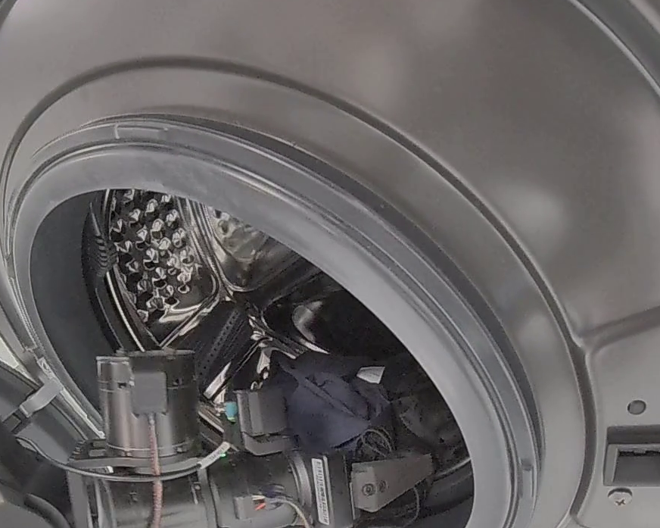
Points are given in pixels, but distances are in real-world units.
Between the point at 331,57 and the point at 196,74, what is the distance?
33 mm

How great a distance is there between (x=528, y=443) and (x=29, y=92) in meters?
0.192

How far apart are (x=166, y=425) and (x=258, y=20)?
17.1 cm

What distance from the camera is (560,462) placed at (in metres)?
0.102

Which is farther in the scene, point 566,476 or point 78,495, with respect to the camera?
point 78,495

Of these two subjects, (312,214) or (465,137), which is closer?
(465,137)

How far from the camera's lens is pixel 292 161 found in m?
0.094

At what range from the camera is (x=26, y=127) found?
11.7cm

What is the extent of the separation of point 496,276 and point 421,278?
0.017 meters

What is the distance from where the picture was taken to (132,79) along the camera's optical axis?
0.094 m

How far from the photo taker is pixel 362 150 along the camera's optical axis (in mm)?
86

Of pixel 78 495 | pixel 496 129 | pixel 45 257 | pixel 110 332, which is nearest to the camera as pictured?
pixel 496 129

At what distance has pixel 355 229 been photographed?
96 mm

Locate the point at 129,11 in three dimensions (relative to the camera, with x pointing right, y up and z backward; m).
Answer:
(-0.044, 0.063, -0.081)

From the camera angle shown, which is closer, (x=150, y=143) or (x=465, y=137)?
(x=465, y=137)

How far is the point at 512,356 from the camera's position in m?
0.097

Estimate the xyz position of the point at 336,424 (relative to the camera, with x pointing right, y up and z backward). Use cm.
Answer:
(0.9, -14.1, -33.3)

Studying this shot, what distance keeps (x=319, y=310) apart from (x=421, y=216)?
0.457m

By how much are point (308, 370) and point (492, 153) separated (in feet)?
1.191

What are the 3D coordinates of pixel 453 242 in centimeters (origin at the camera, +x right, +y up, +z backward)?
(2.8, 0.5, -9.1)

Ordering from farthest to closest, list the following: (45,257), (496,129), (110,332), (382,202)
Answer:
(110,332), (45,257), (382,202), (496,129)

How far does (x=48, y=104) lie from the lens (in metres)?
0.108

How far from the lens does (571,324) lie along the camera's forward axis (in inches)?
3.35
